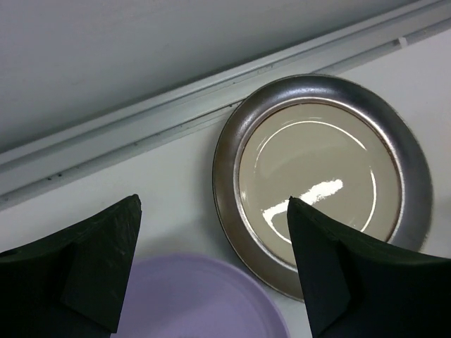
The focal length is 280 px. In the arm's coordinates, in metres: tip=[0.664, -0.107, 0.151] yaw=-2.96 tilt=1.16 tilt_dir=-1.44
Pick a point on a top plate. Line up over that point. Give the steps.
Top plate: at (317, 139)
Where the gripper would land: (208, 224)
Error right in the image ~ 0.115 m
Error up in the image ~ 0.088 m
Image right, in the arm's axes = (cos(yaw), sin(yaw)) = (cos(-2.96), sin(-2.96)) = (-0.984, -0.181)
Image up, in the arm's axes = (-sin(yaw), cos(yaw)) = (0.181, -0.984)
Move = error right * image right + error up * image up = 0.115 * (-0.984, -0.181) + 0.088 * (0.181, -0.984) = (-0.097, -0.107) m
Target = tip + move = (0.664, -0.107) + (-0.097, -0.107) = (0.567, -0.214) m
Distance to move = sqrt((-0.097)**2 + (-0.107)**2) = 0.144 m
Already lined up (within 0.02 m)? 0.144 >= 0.02, so no
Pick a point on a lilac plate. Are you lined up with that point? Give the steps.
Lilac plate: at (182, 296)
Where the gripper would land: (208, 224)
Error right in the image ~ -0.023 m
Error up in the image ~ -0.063 m
Image right, in the arm's axes = (cos(yaw), sin(yaw)) = (cos(-2.96), sin(-2.96)) = (-0.984, -0.181)
Image up, in the arm's axes = (-sin(yaw), cos(yaw)) = (0.181, -0.984)
Move = error right * image right + error up * image up = -0.023 * (-0.984, -0.181) + (-0.063) * (0.181, -0.984) = (0.011, 0.066) m
Target = tip + move = (0.664, -0.107) + (0.011, 0.066) = (0.675, -0.041) m
Distance to move = sqrt(0.011**2 + 0.066**2) = 0.067 m
Lined up (within 0.02 m)? 0.067 >= 0.02, so no
